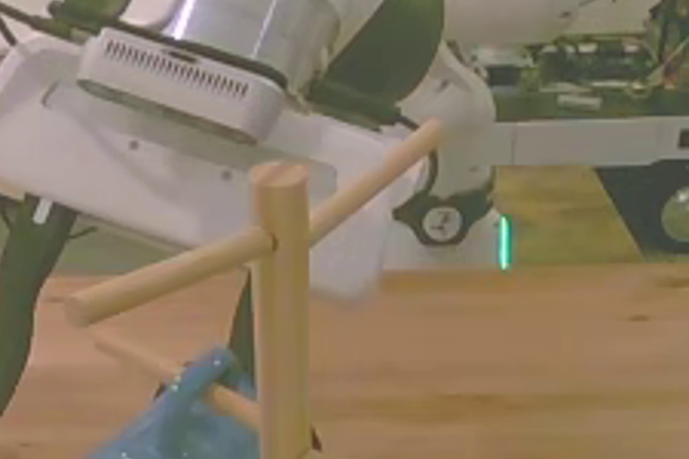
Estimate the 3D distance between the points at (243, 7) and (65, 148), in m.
0.103
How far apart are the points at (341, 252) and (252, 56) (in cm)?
9.5
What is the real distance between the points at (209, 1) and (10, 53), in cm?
9.8
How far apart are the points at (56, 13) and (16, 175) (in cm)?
7.6
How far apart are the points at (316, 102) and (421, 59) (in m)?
0.127
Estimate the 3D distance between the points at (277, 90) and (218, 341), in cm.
11.9
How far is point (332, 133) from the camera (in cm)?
54.0
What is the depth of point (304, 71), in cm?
54.9
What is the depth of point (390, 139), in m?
0.552
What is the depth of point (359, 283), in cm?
53.7
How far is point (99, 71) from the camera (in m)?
0.554
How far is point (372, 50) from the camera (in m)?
0.646
